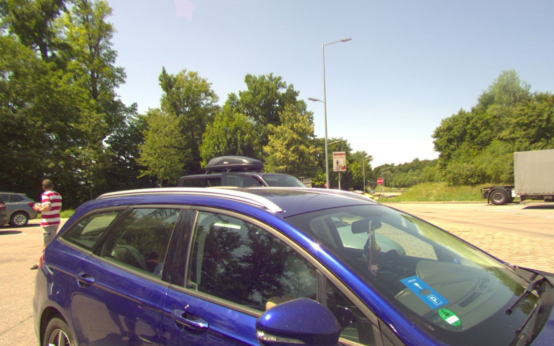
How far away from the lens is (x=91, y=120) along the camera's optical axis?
83.1 feet

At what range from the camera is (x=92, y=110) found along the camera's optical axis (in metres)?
31.6

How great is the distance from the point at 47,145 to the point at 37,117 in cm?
277

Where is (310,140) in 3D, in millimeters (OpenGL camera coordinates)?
(2273, 2167, -24796)

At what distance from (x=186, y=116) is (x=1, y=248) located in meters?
38.8

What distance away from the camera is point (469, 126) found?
45630 mm

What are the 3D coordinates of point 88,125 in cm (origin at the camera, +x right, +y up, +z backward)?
(-1345, 329, -2568)

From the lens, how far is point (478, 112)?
162 feet

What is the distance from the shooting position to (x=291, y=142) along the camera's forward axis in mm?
25791

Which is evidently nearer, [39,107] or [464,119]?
[39,107]

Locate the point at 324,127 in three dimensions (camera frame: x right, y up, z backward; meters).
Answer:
(3.60, 3.29, -27.36)

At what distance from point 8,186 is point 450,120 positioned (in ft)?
167

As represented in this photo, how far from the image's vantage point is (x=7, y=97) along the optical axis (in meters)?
25.5

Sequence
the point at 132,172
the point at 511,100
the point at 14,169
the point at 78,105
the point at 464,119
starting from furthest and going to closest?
the point at 464,119, the point at 511,100, the point at 132,172, the point at 78,105, the point at 14,169

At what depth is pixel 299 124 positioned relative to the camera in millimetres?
24426

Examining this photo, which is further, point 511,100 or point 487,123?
point 487,123

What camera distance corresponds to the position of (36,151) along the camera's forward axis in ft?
81.3

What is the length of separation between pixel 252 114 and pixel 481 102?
1580 inches

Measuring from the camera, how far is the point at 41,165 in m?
24.2

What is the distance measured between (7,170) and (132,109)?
784 inches

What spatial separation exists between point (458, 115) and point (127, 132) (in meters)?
41.4

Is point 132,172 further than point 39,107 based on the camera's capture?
Yes

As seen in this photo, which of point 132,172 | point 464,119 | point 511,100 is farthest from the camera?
point 464,119
